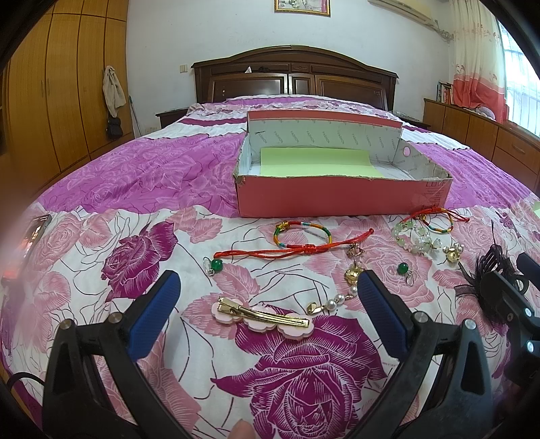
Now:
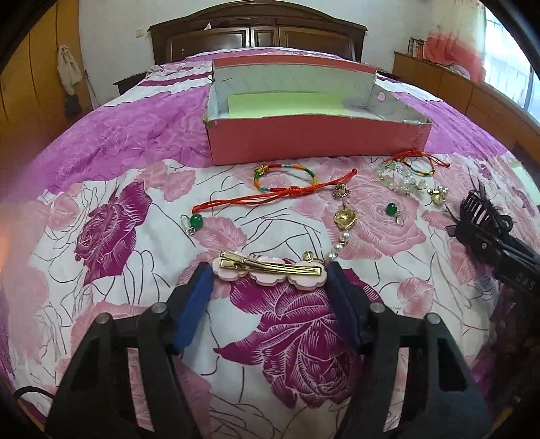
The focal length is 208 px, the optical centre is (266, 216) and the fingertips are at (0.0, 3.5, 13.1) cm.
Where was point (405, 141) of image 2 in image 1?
[425, 199]
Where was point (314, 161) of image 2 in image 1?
[333, 220]
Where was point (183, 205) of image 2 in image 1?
[206, 248]
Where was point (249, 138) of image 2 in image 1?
[273, 195]
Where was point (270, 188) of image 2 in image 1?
[287, 244]
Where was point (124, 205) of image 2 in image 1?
[153, 240]
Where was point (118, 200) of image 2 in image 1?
[148, 234]
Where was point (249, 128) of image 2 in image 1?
[273, 187]
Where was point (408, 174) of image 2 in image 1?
[425, 233]
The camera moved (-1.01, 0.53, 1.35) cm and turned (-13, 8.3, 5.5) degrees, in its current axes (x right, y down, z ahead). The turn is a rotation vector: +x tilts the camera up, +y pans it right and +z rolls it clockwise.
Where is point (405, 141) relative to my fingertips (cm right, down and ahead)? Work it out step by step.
In image 1: (425, 199)
Lens distortion: too large to triangulate
Estimated depth ~ 19.5 cm
Right of the camera ~ 16.5 cm
Down from the camera ~ -8.9 cm
Offset = (right, down, depth) - fingertips = (16.5, -8.9, 19.5) - (0.0, 3.5, 13.1) = (16.5, -12.4, 6.4) cm
Between the fingers? no
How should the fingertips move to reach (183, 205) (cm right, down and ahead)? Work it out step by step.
In image 1: (206, 248)
Lens distortion: small
Without the rotation = (206, 248) rotated by (13, -8.3, -5.5) degrees = (174, 208)
Parallax in x = 174 - 183 = -9 px, too small to triangulate
Estimated depth ~ 15.2 cm
Right of the camera ~ -6.5 cm
Down from the camera ~ -0.8 cm
Offset = (right, down, depth) - fingertips = (-6.5, -0.8, 15.2) - (0.0, 3.5, 13.1) = (-6.5, -4.3, 2.1) cm
Between the fingers? no
